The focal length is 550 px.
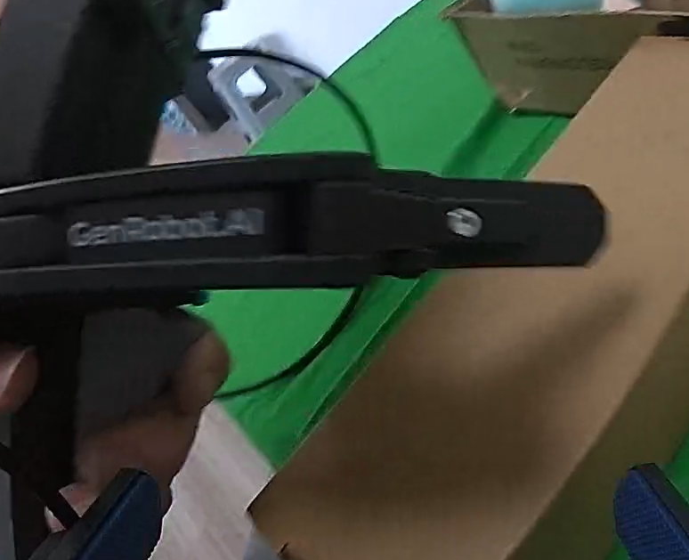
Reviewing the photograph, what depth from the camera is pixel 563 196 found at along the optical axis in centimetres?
10.5

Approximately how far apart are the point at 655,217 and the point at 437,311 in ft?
0.23

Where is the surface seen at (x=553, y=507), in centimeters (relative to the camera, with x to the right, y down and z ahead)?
(4.5, 4.9, 10.5)

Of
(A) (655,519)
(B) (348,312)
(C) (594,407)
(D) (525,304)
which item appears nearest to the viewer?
(A) (655,519)

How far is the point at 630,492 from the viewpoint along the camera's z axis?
0.299 ft

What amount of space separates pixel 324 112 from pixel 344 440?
360mm

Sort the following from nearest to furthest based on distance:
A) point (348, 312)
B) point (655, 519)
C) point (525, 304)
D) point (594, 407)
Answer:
point (655, 519), point (594, 407), point (525, 304), point (348, 312)

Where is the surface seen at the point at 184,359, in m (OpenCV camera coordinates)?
(-0.040, 0.020, 0.133)

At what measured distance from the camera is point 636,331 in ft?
0.39

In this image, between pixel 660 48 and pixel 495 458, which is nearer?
pixel 495 458

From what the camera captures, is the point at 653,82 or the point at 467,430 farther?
the point at 653,82

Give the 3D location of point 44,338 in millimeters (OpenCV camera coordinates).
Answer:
(-72, 13, 117)

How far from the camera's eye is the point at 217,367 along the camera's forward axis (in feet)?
0.46

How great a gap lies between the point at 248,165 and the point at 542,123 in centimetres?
23.6

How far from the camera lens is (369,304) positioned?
25.6cm

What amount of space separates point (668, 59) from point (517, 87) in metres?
0.11

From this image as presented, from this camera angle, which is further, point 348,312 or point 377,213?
point 348,312

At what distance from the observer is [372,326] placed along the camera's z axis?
24.6cm

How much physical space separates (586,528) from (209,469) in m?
1.36

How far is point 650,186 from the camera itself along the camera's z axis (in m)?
0.14

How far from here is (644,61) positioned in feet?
0.59

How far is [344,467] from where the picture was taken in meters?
0.14

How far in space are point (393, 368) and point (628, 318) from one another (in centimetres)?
6.8
